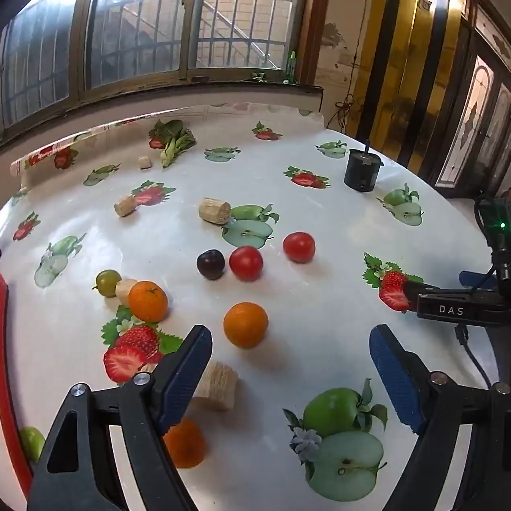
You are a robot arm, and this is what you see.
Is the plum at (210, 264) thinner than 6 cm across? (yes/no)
yes
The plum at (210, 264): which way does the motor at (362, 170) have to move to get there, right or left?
left
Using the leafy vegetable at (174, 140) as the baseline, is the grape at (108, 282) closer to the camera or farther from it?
closer
